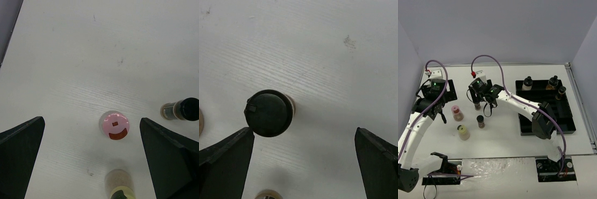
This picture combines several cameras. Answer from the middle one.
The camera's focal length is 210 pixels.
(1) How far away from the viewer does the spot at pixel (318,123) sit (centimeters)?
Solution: 28.2
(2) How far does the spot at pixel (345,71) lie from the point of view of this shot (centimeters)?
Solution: 28.1
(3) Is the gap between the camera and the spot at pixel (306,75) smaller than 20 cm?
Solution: No.
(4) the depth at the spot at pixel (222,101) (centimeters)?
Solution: 28.5
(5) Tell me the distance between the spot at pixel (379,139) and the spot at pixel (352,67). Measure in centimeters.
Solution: 18.2
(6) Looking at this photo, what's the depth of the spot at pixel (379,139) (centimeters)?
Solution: 11.2
